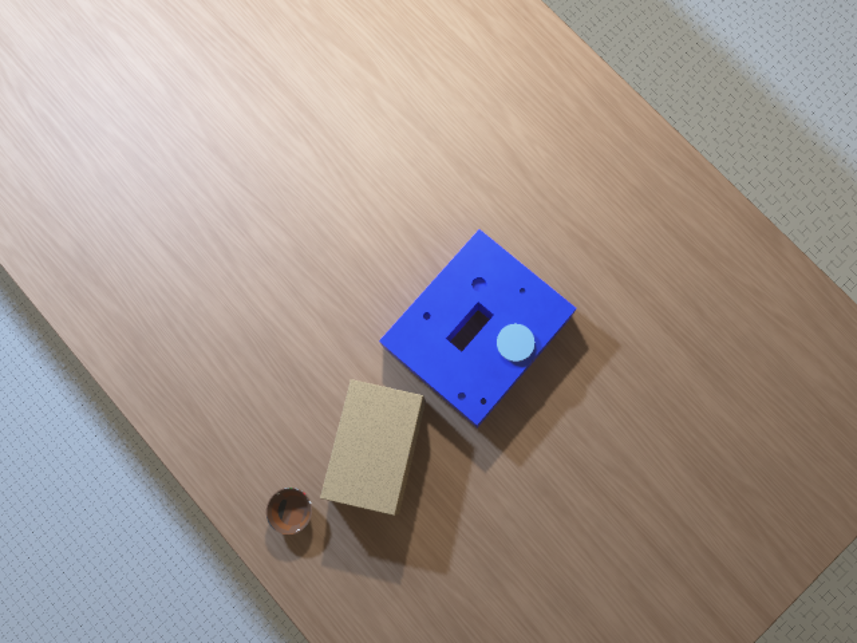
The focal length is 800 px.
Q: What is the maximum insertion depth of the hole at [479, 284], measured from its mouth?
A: 0.8 centimetres
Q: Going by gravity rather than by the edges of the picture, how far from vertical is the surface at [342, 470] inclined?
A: 90 deg
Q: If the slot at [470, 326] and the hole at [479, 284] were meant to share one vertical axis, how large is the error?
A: 5.9 centimetres
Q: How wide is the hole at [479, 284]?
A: 2.0 centimetres
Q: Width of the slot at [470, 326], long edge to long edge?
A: 2.8 centimetres
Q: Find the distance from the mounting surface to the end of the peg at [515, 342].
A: 0.8 centimetres
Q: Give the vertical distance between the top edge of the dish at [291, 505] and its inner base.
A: 2.2 centimetres
